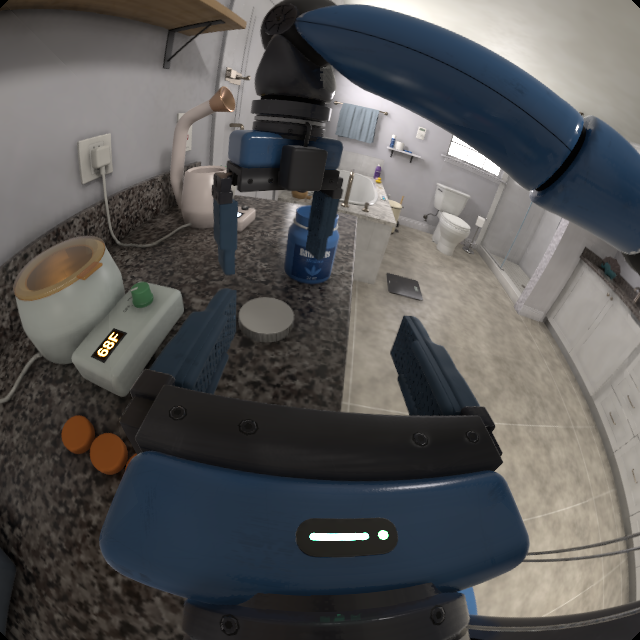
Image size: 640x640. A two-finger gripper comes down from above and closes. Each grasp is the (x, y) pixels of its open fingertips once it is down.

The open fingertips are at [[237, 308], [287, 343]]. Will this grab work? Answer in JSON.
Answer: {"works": true}

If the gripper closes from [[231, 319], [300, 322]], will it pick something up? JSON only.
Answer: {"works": true}

